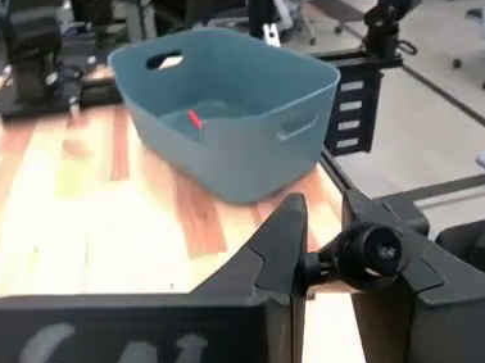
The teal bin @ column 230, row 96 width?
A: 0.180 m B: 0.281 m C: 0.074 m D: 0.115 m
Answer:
B
